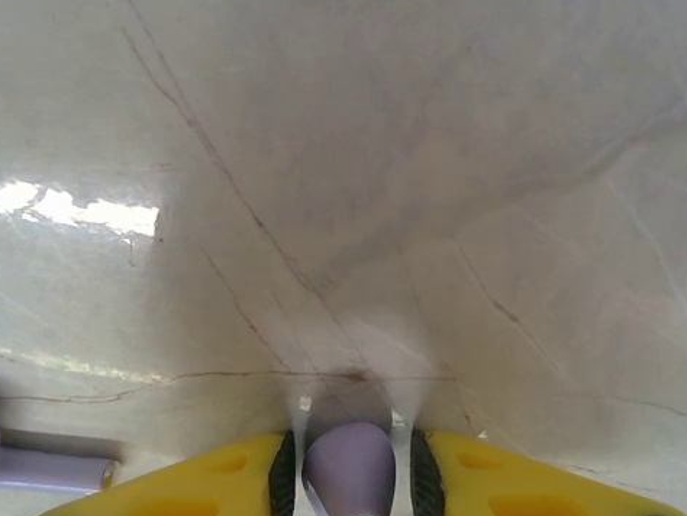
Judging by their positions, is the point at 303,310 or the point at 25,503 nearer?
the point at 303,310

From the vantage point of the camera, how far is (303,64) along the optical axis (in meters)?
0.059

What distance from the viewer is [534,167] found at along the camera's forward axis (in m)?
0.065

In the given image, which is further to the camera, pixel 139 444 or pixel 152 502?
pixel 139 444

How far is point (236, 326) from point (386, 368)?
22 millimetres

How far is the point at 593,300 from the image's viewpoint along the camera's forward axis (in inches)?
2.97

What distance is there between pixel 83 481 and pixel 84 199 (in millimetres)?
49

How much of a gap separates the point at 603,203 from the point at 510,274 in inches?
0.55

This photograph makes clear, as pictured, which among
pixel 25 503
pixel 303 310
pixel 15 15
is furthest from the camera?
pixel 25 503

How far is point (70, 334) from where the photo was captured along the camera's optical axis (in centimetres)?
8.0

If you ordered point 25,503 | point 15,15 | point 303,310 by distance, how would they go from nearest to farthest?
point 15,15
point 303,310
point 25,503

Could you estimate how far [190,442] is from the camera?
92mm

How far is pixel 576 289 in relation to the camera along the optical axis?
7.4 centimetres

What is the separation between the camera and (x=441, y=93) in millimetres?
60

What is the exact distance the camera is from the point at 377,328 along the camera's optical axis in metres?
0.078

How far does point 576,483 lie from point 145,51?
7.1cm

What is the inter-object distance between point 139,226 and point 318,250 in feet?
0.072

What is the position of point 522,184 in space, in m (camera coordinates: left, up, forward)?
(-0.021, 0.009, 0.066)

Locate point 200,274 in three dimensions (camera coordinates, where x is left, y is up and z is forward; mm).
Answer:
(18, -2, 74)

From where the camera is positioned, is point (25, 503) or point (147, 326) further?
point (25, 503)

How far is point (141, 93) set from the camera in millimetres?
61

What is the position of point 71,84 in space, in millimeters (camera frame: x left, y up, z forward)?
(29, 19, 60)
